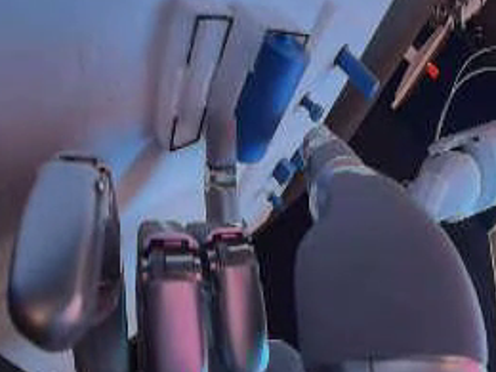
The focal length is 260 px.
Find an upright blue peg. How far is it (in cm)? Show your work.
Position in the image: (271, 94)
Edge pixels: (243, 86), (289, 105)
Size in the image = √((289 − 243)² + (105 − 86)²) = 50 px
Physical size ≈ 2.5 cm
Depth = focal length × physical size ÷ size in the image = 260 × 2.5 ÷ 50 = 13.0 cm
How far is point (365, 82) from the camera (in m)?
0.200
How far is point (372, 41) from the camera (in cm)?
29.4
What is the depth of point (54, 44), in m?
0.056
